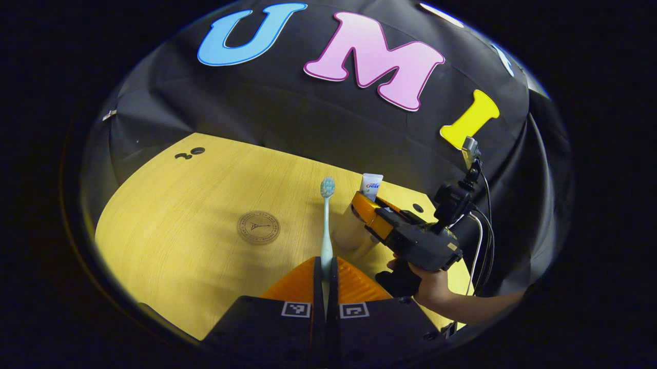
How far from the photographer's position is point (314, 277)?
0.323 ft

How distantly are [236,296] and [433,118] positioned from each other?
0.717 metres

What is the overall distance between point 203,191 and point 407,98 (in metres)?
0.626

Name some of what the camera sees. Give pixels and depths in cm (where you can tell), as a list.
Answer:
- toothbrush (326, 225)
- coaster (258, 227): 30.1 cm

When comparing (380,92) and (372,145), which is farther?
(372,145)

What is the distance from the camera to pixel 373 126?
468mm

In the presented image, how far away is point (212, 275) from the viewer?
0.182 meters

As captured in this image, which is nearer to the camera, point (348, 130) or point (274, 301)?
point (274, 301)

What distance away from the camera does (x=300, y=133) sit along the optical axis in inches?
19.56

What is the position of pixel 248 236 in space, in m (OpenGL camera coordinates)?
(-0.152, -0.101, -0.276)

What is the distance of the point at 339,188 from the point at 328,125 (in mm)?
228

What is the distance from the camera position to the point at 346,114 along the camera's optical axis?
17.35 inches

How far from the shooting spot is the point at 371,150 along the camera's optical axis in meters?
0.542

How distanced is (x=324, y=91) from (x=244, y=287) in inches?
21.08

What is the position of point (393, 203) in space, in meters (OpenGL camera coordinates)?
(0.227, -0.055, -0.539)

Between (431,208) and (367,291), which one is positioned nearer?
(367,291)

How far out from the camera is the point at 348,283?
9.0cm

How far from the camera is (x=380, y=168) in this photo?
0.605m
